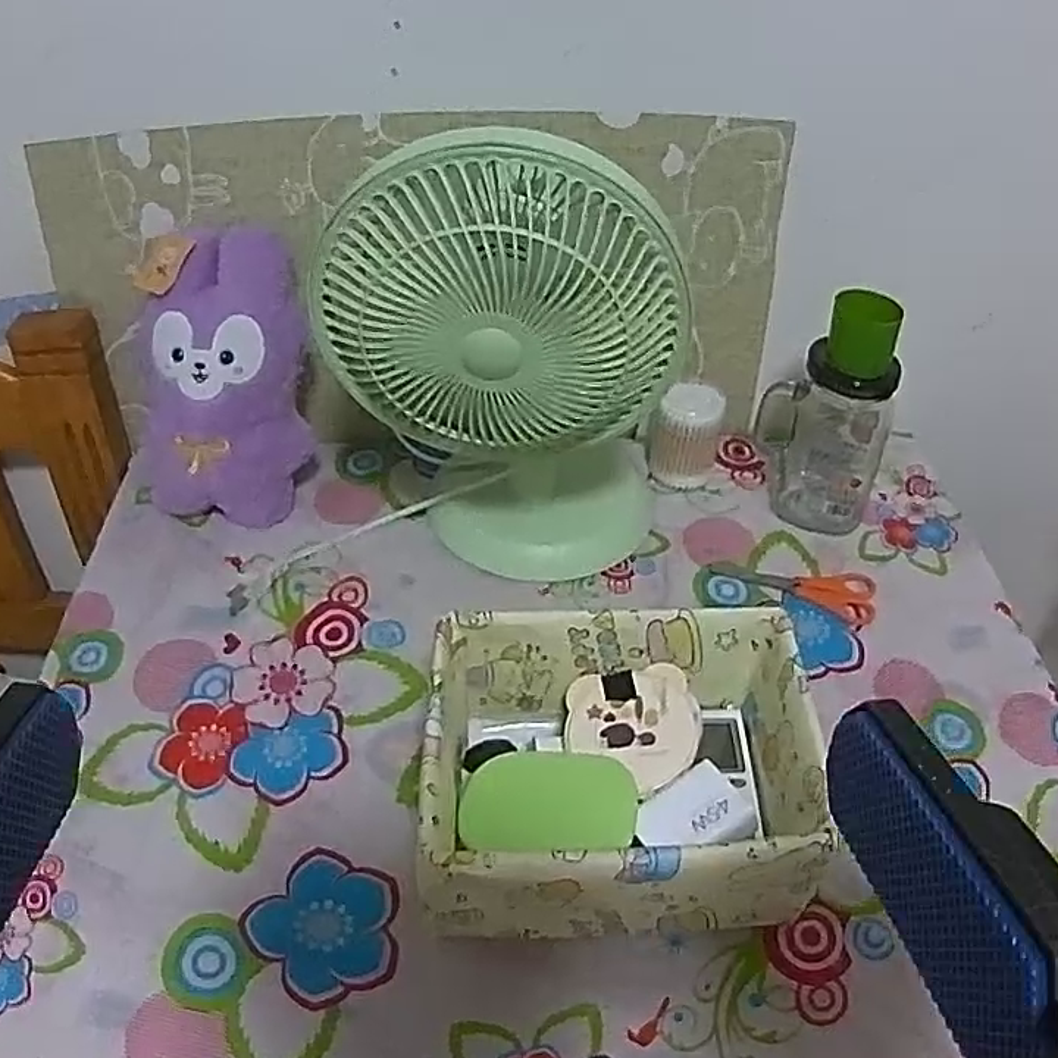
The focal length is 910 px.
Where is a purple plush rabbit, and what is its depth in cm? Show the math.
Location: (222, 400)
Endpoints: (213, 228), (232, 521)
Apparent size = sqrt((232 - 213)^2 + (521 - 228)^2) = 294 px
Actual size: about 22.5 cm
Distance from the camera = focal length * actual size / apparent size = 910 * 22.5 / 294 = 69.6 cm
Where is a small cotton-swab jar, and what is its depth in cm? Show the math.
Location: (689, 437)
Endpoints: (674, 487), (691, 382)
Apparent size = sqrt((691 - 674)^2 + (487 - 382)^2) = 106 px
Actual size: about 8.7 cm
Distance from the camera = focal length * actual size / apparent size = 910 * 8.7 / 106 = 74.7 cm
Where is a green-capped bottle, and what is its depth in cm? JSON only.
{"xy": [841, 422], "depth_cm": 60.5}
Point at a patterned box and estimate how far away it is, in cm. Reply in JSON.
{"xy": [620, 877], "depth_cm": 35.8}
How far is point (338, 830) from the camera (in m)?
0.475
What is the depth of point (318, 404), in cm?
76.3
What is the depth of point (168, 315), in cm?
64.8
